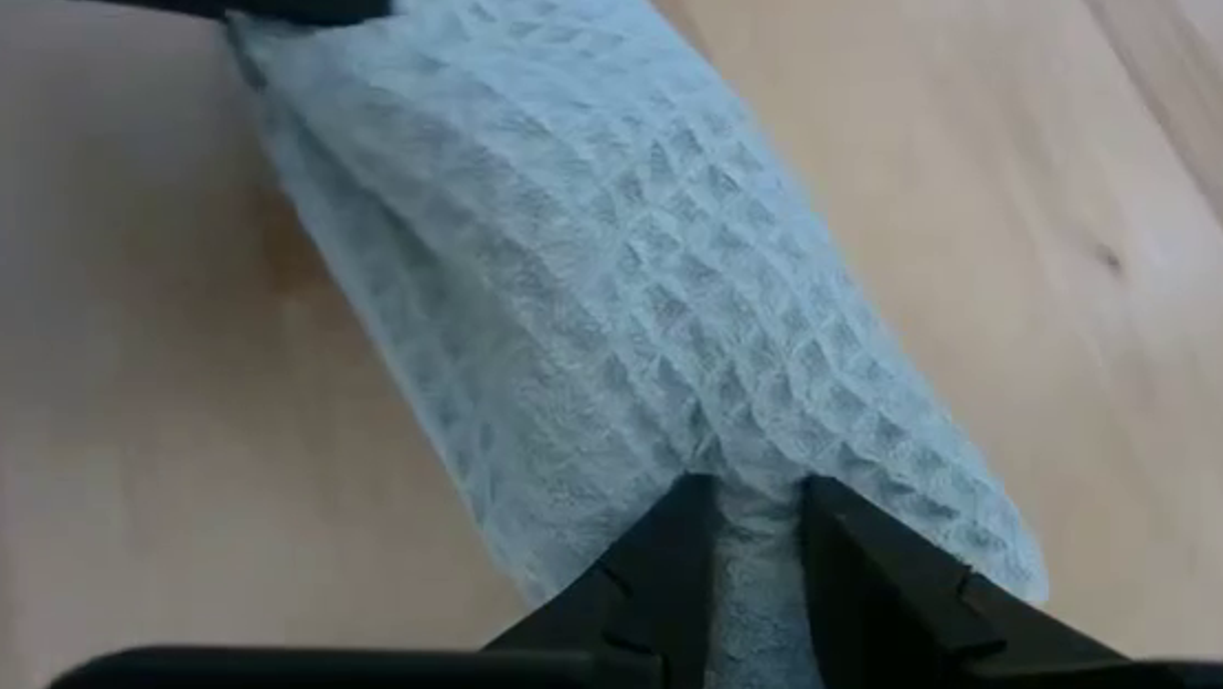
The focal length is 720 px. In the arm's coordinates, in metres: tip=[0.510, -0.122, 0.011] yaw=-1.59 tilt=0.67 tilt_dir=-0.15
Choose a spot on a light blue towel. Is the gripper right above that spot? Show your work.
Light blue towel: at (570, 235)
Where the gripper would land: (758, 511)
Offset right in the image: about -0.030 m
Offset up in the image: about 0.036 m
Image right, in the arm's axes = (cos(yaw), sin(yaw)) = (cos(-1.59), sin(-1.59)) = (-0.019, -1.000)
Image up, in the arm's axes = (-sin(yaw), cos(yaw)) = (1.000, -0.019)
Move = offset right * image right + offset up * image up = -0.030 * (-0.019, -1.000) + 0.036 * (1.000, -0.019) = (0.037, 0.029) m
Goal = tip + move = (0.510, -0.122) + (0.037, 0.029) = (0.547, -0.093) m
Length of the move = sqrt(0.037^2 + 0.029^2) = 0.047 m
Lined up (within 0.02 m)? 0.047 >= 0.02, so no
